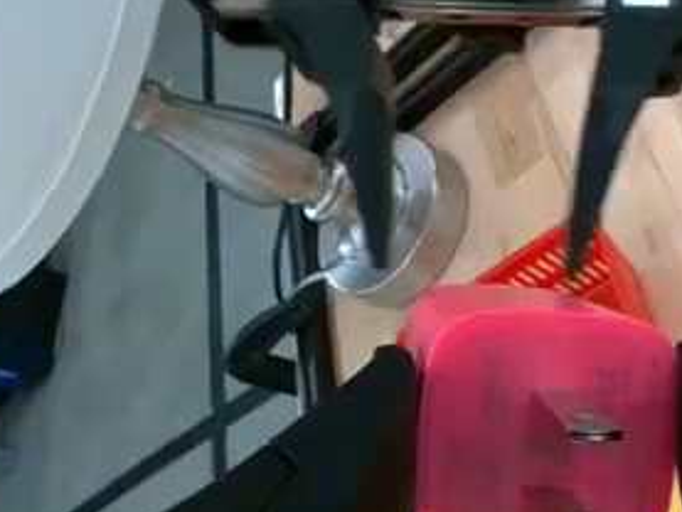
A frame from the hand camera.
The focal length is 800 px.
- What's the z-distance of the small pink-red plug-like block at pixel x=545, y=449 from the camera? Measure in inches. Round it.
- around 4 inches
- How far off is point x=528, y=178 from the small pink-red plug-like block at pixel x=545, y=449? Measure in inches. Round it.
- around 18 inches
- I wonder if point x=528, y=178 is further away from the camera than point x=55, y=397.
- no
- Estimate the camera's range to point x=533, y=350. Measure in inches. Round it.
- around 4 inches
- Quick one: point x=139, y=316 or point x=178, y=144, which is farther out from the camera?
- point x=139, y=316
